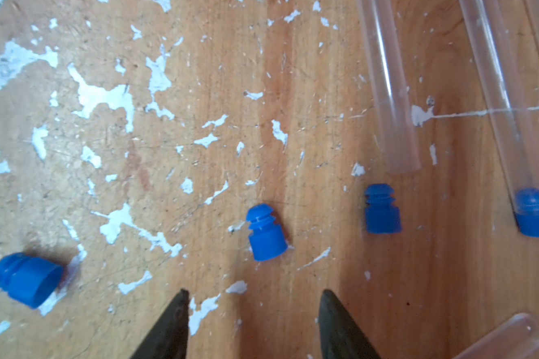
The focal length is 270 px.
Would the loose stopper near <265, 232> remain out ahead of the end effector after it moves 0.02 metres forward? yes
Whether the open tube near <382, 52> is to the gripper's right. yes
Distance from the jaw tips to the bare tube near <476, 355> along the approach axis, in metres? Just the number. 0.024
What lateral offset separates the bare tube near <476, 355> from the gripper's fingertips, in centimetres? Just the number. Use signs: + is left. -11.9
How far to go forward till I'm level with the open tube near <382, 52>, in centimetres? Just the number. 8.6
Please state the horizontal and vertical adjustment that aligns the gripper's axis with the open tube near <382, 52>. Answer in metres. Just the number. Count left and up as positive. -0.065, 0.067
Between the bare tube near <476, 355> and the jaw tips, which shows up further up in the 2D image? the jaw tips
